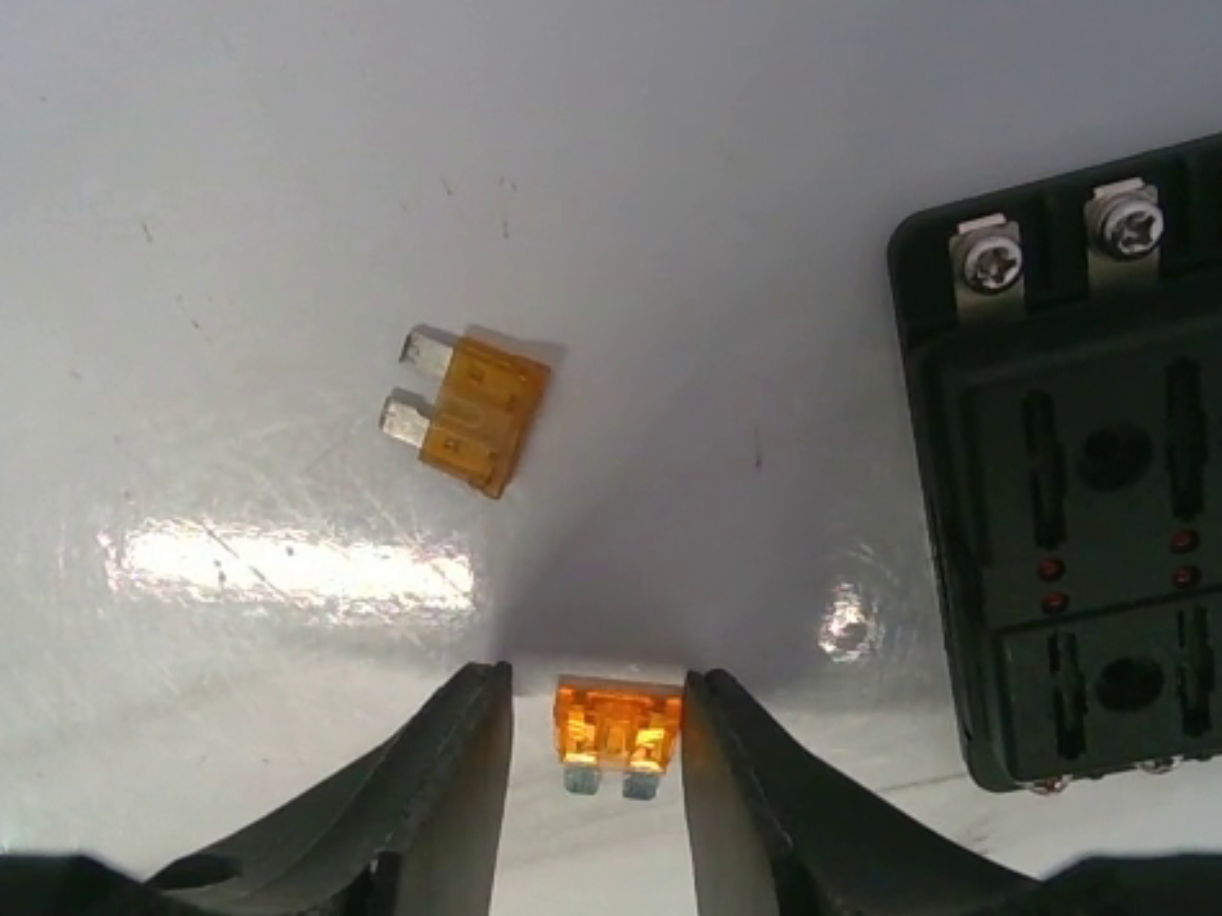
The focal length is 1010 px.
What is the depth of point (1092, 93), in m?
0.114
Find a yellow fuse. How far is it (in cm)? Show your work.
Position in the image: (490, 394)
Edges: (435, 466), (485, 342)
Size in the image = √((485 - 435)² + (466 - 342)²) = 134 px
Physical size ≈ 1.8 cm
Distance = focal length × physical size / size in the image = 1010 × 1.8 / 134 = 13.6 cm
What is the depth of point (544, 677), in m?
0.153
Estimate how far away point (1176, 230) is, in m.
0.114
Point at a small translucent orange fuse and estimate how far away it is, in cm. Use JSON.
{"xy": [616, 726], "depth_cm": 15.3}
